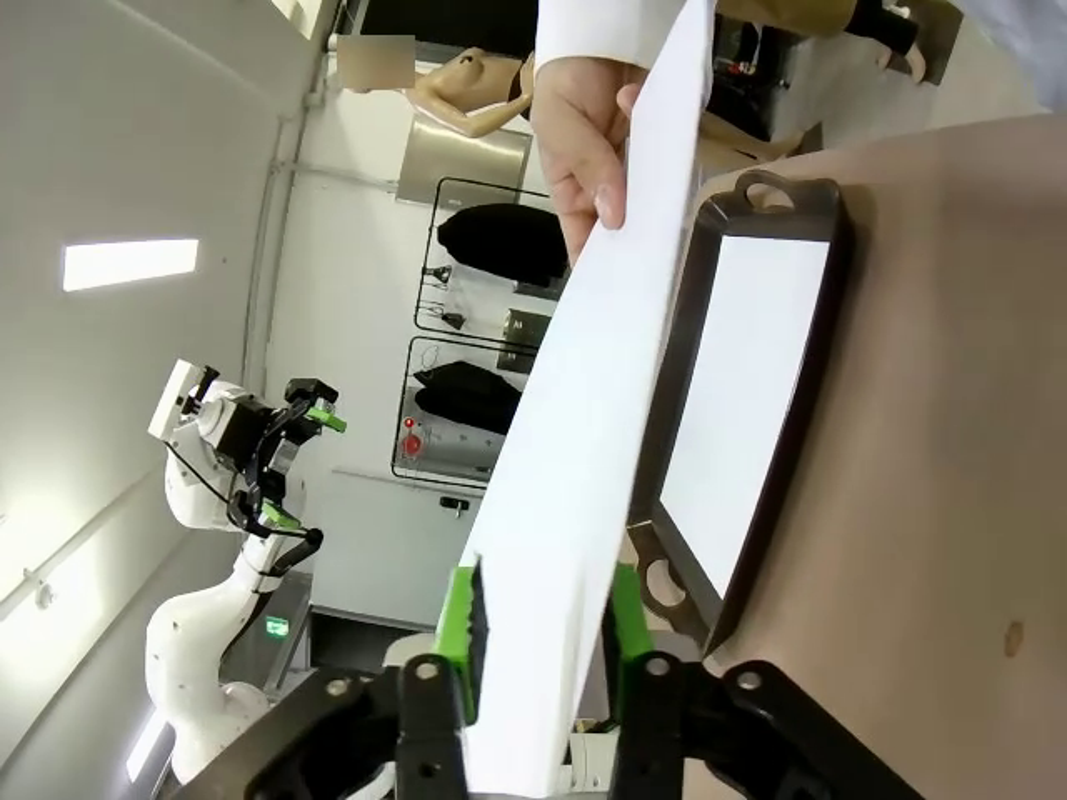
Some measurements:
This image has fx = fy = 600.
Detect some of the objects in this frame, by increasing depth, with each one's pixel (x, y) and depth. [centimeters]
- dark brown tray: [676, 587], 57.0 cm
- black garment: [882, 27], 122.5 cm
- mannequin: [474, 94], 175.3 cm
- mannequin: [721, 145], 184.7 cm
- rectangular ceiling light: [90, 265], 195.4 cm
- rectangular ceiling light: [152, 730], 254.4 cm
- black garment: [522, 244], 379.4 cm
- black clothes rack: [435, 274], 407.2 cm
- black garment: [460, 392], 420.6 cm
- green exit sign: [277, 627], 456.9 cm

